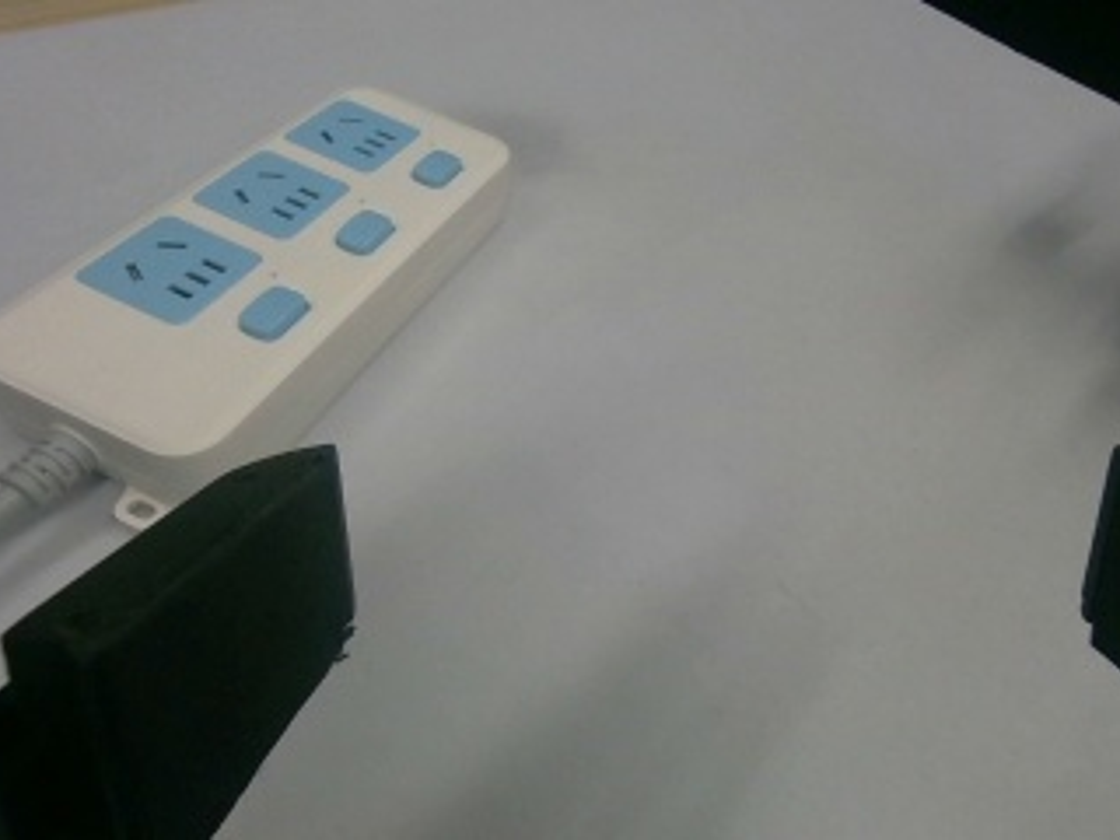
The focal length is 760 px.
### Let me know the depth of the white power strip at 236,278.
211 millimeters

